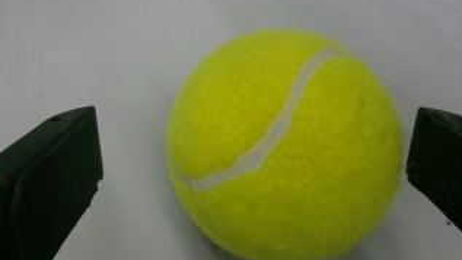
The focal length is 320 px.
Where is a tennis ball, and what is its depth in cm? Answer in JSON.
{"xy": [284, 129], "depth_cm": 6.6}
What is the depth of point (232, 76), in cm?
7.4
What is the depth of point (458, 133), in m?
0.076
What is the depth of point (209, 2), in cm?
15.4
